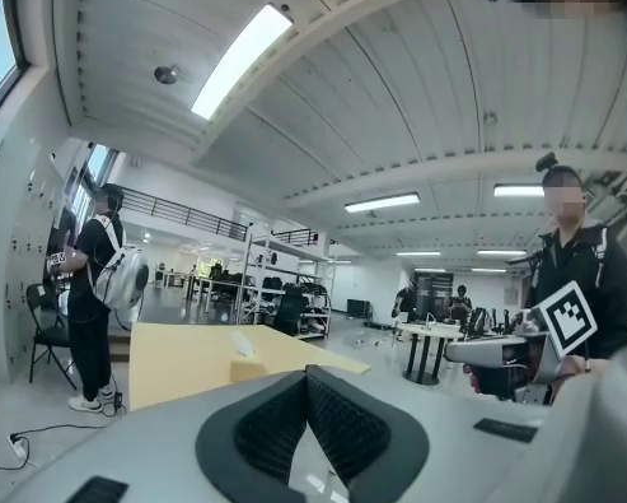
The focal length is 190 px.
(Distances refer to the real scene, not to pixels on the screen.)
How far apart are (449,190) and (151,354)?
3651 mm

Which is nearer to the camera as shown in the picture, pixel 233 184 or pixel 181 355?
pixel 181 355

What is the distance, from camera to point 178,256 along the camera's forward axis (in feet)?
15.686

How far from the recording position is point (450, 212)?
10.500ft

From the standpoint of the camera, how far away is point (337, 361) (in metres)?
0.927

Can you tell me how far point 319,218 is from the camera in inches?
178.45

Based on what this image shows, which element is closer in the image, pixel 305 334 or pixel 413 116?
pixel 413 116

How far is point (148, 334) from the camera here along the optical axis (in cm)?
71.5

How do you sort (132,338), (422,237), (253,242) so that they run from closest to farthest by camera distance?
(132,338) → (253,242) → (422,237)

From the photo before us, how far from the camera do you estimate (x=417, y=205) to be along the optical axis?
3.258 metres

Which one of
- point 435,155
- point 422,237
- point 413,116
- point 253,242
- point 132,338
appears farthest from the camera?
point 422,237

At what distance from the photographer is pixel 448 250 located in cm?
500.3

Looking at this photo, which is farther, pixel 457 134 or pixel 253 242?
pixel 253 242

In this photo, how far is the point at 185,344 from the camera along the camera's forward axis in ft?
2.437

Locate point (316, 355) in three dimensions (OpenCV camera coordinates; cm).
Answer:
(1.9, 58.3, 97.4)

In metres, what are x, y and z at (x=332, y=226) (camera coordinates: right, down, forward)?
(0.481, -0.645, 4.846)

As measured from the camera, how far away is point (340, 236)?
5.023 m

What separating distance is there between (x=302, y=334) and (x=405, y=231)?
333.4cm

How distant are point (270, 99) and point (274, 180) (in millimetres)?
1540

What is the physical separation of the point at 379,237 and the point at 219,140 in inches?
168.75

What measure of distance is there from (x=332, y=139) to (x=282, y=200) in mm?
1867

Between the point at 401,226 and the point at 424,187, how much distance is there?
154.8cm

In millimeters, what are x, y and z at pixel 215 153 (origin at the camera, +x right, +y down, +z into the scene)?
(-1373, -1445, 2457)
